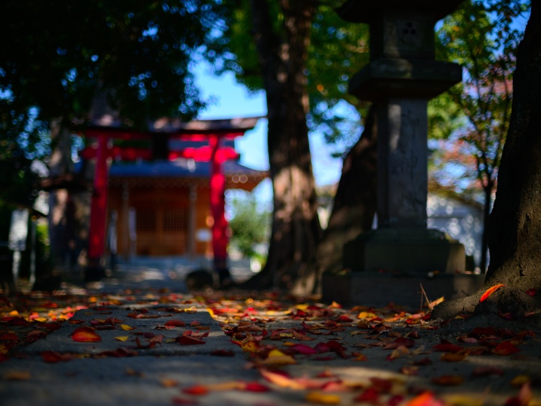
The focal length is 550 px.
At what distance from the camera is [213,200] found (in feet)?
45.9

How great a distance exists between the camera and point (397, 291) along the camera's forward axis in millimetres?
5833

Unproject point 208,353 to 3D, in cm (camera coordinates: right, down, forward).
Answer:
(-31, 75, 275)

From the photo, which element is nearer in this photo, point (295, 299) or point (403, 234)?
point (403, 234)

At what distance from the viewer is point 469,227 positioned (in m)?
22.3

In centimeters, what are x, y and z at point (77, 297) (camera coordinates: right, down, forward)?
(-270, 131, 765)

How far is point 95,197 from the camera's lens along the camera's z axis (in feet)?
44.3

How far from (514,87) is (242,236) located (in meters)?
25.7

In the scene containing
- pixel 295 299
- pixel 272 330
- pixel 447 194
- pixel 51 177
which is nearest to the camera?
pixel 272 330

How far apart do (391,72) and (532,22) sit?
6.44 ft

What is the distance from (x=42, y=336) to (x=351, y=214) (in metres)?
5.23

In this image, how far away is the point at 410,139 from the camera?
20.6ft

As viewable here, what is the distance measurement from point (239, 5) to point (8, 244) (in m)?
6.50

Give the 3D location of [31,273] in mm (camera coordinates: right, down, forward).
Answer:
(-4498, 1337, 10314)

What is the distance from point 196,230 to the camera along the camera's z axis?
2484cm

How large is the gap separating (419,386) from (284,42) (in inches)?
326

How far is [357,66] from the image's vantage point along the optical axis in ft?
43.2

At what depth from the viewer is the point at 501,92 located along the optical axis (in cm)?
1037

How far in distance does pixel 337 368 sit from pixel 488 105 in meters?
7.29

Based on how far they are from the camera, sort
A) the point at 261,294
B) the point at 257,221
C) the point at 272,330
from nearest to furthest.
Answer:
the point at 272,330 → the point at 261,294 → the point at 257,221

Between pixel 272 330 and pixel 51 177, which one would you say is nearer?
pixel 272 330

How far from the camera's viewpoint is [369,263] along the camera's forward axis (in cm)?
599

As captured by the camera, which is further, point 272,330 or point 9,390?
point 272,330
